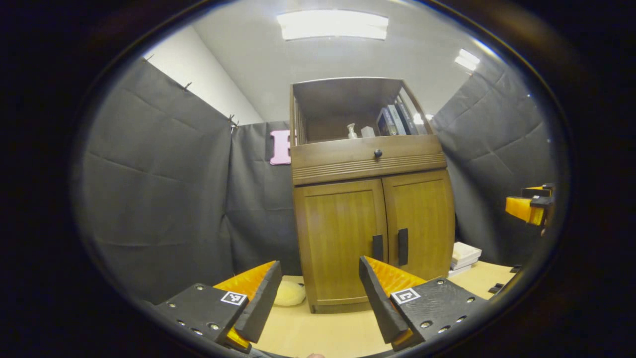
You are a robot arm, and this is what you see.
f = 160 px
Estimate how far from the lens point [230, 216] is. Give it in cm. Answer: around 104.4 cm
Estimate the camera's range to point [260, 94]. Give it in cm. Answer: around 248.0 cm
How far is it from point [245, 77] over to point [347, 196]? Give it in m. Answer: around 2.930 m
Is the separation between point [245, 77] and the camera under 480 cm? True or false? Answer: true
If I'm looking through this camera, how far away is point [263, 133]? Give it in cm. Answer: around 137.3 cm
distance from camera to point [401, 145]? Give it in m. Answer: around 0.510 m
